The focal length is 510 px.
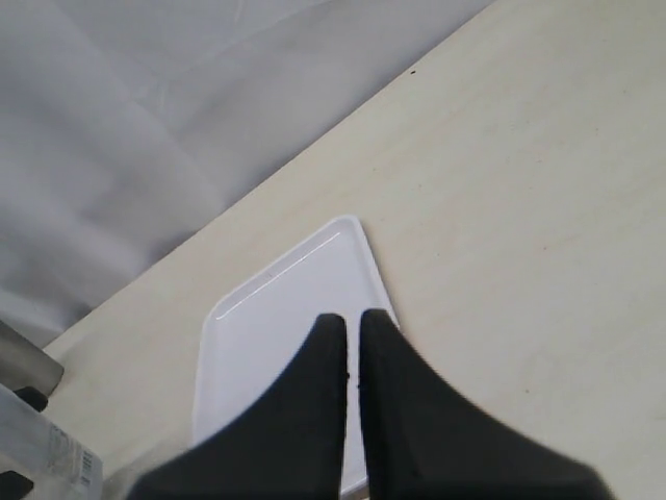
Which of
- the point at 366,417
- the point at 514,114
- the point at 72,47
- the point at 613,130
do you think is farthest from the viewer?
the point at 72,47

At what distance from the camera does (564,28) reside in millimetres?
490

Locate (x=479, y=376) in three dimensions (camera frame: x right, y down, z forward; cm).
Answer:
(8.6, 8.5, 30.4)

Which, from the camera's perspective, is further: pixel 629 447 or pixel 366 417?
pixel 629 447

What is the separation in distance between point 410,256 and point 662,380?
0.634 ft

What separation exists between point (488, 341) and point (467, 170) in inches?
6.72

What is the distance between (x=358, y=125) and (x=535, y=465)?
583mm

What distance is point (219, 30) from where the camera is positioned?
0.588m

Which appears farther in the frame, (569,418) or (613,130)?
(613,130)

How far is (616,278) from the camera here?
0.295 m

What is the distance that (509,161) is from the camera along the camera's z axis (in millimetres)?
412

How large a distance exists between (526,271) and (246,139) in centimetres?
44.0

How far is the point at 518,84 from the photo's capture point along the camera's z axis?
0.475m

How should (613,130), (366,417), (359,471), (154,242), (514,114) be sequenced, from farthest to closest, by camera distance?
(154,242) → (514,114) → (613,130) → (359,471) → (366,417)

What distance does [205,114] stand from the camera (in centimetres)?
64.2

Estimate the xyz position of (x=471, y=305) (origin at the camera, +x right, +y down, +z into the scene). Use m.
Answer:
(0.092, 0.049, 0.341)

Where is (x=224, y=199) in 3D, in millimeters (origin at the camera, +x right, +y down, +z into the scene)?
(-151, -45, 719)

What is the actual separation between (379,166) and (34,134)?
41.6 cm

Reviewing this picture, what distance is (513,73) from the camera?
0.491m

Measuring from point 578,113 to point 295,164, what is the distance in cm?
34.8

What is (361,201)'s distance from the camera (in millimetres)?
502

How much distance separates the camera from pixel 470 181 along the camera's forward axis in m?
0.424

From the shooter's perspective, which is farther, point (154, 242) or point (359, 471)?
point (154, 242)
